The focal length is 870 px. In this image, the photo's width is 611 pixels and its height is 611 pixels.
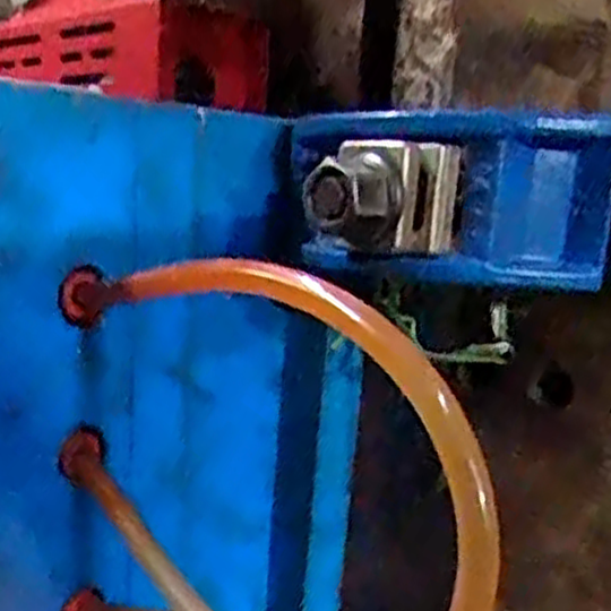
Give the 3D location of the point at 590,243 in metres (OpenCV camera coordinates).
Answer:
(0.103, -0.021, 0.332)

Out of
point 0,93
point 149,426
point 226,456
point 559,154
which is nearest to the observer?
point 0,93

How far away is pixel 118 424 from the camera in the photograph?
1.139 ft

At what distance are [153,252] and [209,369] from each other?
60 millimetres

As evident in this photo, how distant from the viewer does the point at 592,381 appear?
341 millimetres

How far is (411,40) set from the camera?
399 mm

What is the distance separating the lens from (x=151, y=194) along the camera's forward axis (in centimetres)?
34.3

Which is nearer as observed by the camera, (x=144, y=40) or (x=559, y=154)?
(x=559, y=154)

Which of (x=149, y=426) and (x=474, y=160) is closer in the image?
(x=474, y=160)

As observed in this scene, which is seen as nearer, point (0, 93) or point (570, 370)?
point (0, 93)

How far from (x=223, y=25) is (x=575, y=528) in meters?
0.261

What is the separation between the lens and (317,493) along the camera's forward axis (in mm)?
424

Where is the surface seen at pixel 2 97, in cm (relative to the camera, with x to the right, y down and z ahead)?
(-10.1, -6.8, 29.7)

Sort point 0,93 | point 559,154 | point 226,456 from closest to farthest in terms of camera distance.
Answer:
point 0,93 → point 559,154 → point 226,456

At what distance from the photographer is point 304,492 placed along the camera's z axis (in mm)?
423

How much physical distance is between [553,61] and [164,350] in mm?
184

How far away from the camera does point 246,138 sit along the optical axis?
0.375 meters

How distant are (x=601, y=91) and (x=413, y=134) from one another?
8.1 centimetres

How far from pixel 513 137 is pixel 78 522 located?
221 millimetres

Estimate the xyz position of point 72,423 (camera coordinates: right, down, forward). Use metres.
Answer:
(-0.091, 0.046, 0.331)

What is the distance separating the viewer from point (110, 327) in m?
0.335

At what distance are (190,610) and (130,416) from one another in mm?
94

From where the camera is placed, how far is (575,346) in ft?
1.125
